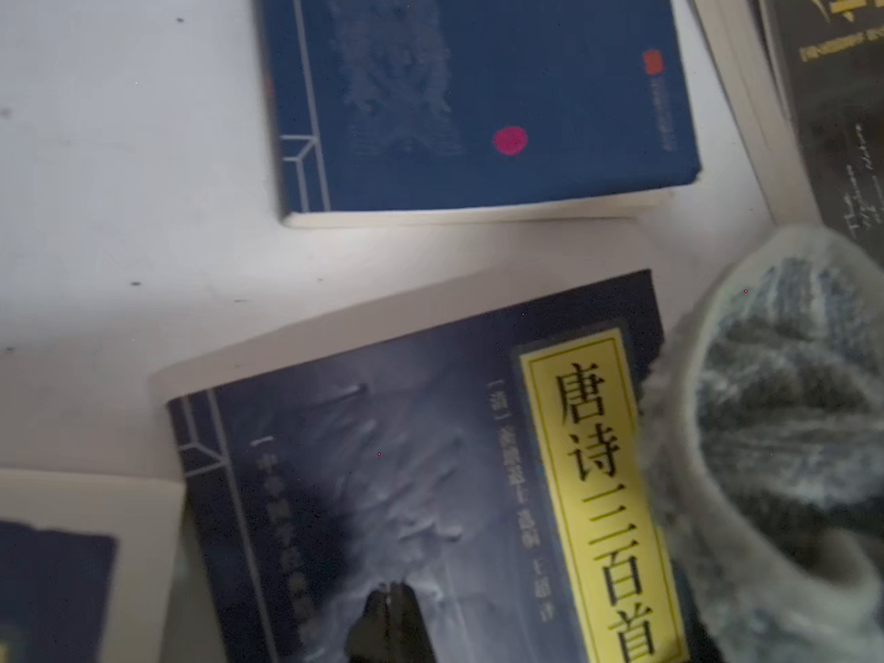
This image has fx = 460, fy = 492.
How far laterally do the gripper fingers have to travel to be aligned with the yellow title label @ x=600, y=513, in centimetres? Use a full sentence.
=> The left/right displacement of the yellow title label @ x=600, y=513 relative to the tool tip is 6 centimetres right.
how far forward must the claw go to be level with the yellow title label @ x=600, y=513
Report lengths in centimetres. Use a full sentence.
=> To be level with the yellow title label @ x=600, y=513, the gripper must still advance 3 centimetres.
